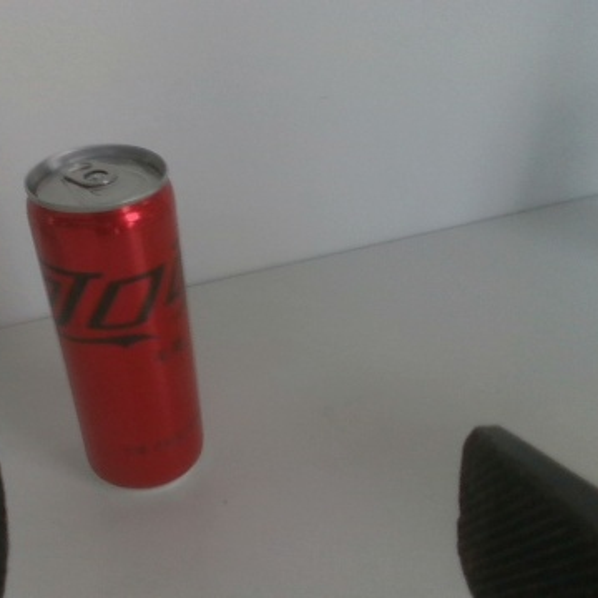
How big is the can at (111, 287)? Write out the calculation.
Real size ~ 15.3 cm
Opposite edges: (93, 146), (137, 487)
Size in pixels = sqrt((137 - 93)**2 + (487 - 146)**2) = 344 px
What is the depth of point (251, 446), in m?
0.367
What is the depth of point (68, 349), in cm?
29.9
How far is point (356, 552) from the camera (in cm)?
31.1
